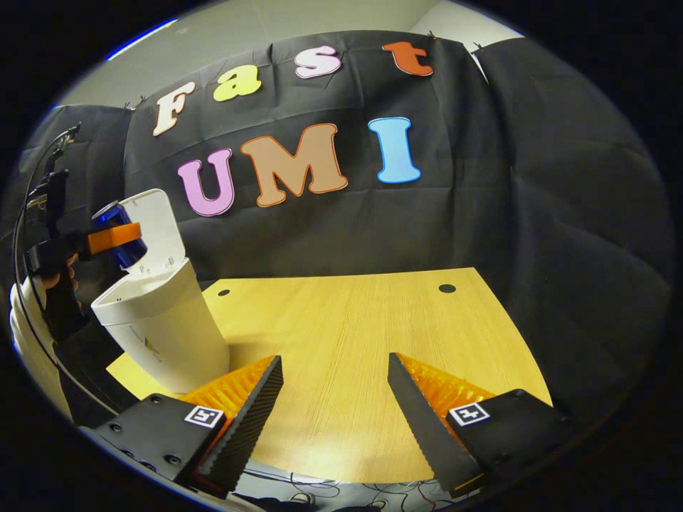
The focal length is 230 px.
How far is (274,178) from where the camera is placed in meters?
0.843

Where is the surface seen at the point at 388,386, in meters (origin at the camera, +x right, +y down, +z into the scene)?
(0.092, 0.274, 0.369)

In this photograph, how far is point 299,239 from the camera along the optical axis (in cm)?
92.8

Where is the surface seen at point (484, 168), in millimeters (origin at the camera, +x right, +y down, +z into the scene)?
(573, -414, 748)

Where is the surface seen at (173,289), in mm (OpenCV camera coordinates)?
(-287, 58, 322)

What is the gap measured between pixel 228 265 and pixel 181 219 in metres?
0.354

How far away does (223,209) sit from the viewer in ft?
2.924

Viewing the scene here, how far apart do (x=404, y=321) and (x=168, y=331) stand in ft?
1.764

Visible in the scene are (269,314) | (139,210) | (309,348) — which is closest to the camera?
(139,210)

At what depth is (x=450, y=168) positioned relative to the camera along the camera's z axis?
0.772 metres

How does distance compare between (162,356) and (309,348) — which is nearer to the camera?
(162,356)

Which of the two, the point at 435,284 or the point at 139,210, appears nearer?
the point at 139,210

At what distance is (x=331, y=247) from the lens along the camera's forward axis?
0.929 meters

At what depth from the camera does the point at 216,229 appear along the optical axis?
0.933m

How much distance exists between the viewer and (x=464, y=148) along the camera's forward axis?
28.92 inches

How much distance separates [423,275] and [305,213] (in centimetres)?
51.5

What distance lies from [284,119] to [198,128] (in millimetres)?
408

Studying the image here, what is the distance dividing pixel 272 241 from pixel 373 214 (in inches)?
16.64

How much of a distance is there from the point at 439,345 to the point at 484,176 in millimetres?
754

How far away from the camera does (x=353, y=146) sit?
0.784m

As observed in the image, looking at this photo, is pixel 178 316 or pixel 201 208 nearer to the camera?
pixel 178 316

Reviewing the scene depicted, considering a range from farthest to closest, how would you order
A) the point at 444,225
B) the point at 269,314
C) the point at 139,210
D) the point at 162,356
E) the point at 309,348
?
the point at 444,225, the point at 269,314, the point at 309,348, the point at 139,210, the point at 162,356

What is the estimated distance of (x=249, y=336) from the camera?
583mm
